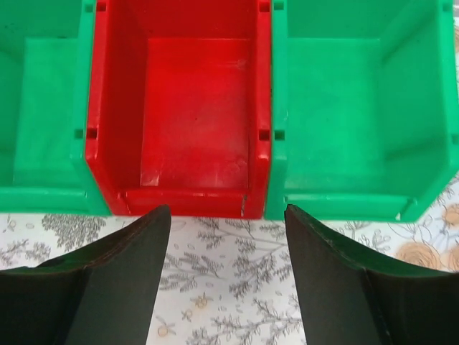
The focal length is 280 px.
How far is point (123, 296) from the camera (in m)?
0.087
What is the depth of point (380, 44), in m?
0.263
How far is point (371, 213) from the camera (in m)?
0.217
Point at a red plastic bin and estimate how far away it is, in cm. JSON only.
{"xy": [179, 138], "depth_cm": 26.2}
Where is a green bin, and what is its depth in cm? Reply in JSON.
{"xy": [366, 114], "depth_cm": 25.9}
